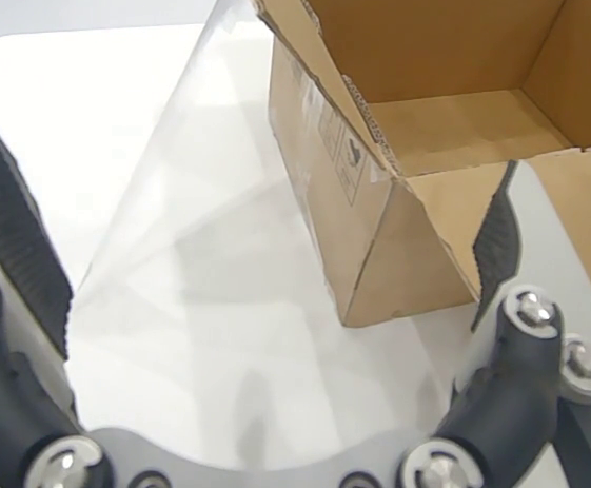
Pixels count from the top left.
> distance from camera to the spot at pixel (442, 334) in millimeters?
The distance from the camera to the spot at pixel (442, 334) is 392 mm.
> Estimate how far the spot at pixel (481, 120) lies from the spot at pixel (27, 54) in the physical scene. Measure in millimeters.
The direct distance between the spot at pixel (27, 54) and the spot at pixel (481, 120) works out to 511 mm.
> What's the length of the vector from the spot at pixel (474, 150) to the spot at pixel (125, 38) in millimeters?
The straight-line distance between the spot at pixel (474, 150) and the spot at pixel (125, 38) is 413 mm.
> What's the as-the-crow-flies distance from the spot at pixel (345, 142) to the spot at pixel (368, 354) in millimeters?
As the crow flies, the spot at pixel (345, 142) to the spot at pixel (368, 354) is 156 mm.
> If I'm looking through this camera, how far away is the spot at pixel (368, 354) in millimeters?
The distance between the lens and the spot at pixel (368, 354) is 378 mm.
> which is deeper the spot at pixel (345, 142) or the spot at pixel (27, 54)
From the camera's viewpoint, the farther of the spot at pixel (345, 142) and the spot at pixel (27, 54) is the spot at pixel (27, 54).
